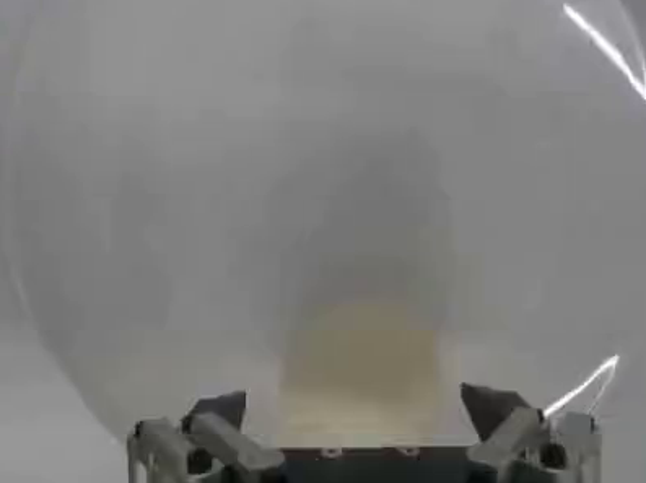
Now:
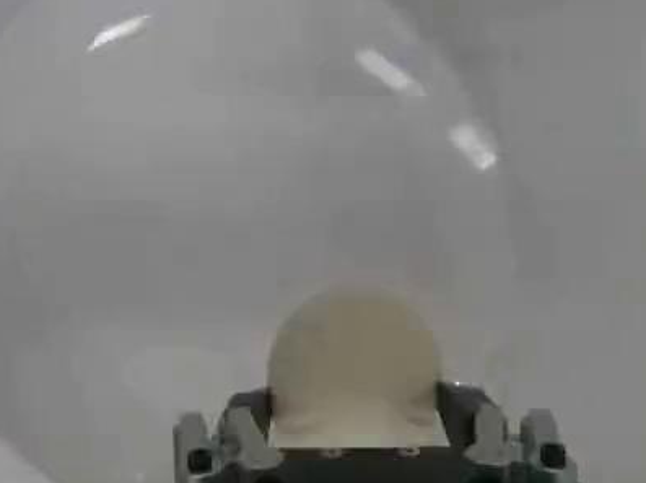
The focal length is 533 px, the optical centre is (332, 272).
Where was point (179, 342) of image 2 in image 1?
[282, 306]
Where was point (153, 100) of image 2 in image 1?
[277, 22]
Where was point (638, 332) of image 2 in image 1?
out of view
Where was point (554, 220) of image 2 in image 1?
out of view
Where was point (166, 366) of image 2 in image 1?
[266, 332]
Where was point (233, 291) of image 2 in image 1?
[347, 253]
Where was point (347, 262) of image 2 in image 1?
[477, 231]
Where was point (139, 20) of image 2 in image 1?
out of view
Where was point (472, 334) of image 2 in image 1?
[612, 327]
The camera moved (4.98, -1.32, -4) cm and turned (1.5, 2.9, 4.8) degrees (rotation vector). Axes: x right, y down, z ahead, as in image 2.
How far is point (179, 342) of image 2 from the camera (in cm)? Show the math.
In image 1: (282, 306)
Lens distortion: small
With the camera's turn undone = (282, 306) rotated by (-1.5, -2.9, -4.8) degrees = (258, 326)
Disparity in x = 258 − 179 = 79 px
Pixels from centre = 258 − 332 = -74 px
Depth = (focal length × move right − pixels from centre × move ahead) / disparity = (533 × 4.98 − (-74) × (-4)) / 79 = (2654.34 − 296) / 79 = 2358.34 / 79 = 29.9 cm
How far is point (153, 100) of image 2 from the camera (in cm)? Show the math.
In image 1: (277, 22)
Lens distortion: small
With the camera's turn undone = (277, 22) rotated by (-1.5, -2.9, -4.8) degrees = (230, 44)
Disparity in x = 230 − 153 = 77 px
Pixels from centre = 230 − 332 = -102 px
Depth = (focal length × move right − pixels from centre × move ahead) / disparity = (533 × 4.98 − (-102) × (-4)) / 77 = (2654.34 − 408) / 77 = 2246.34 / 77 = 29.2 cm
